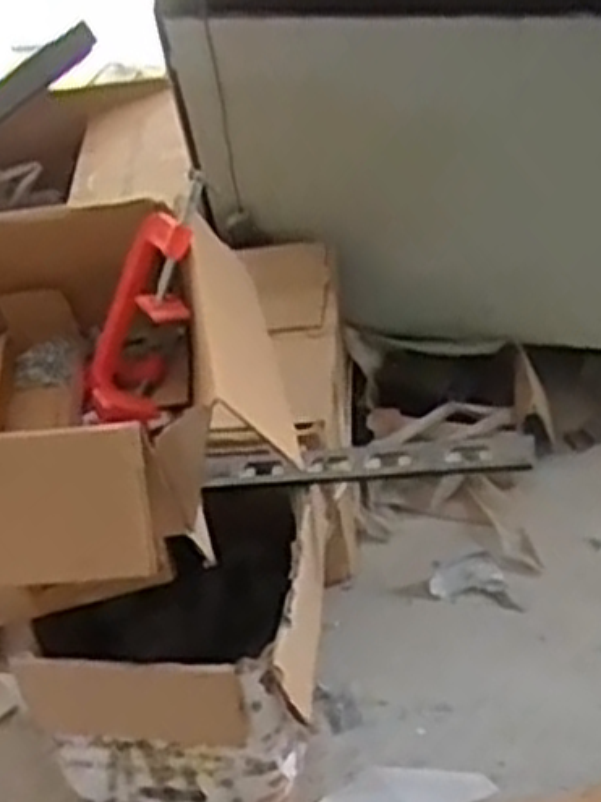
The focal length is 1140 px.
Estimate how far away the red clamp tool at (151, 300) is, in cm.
127.5
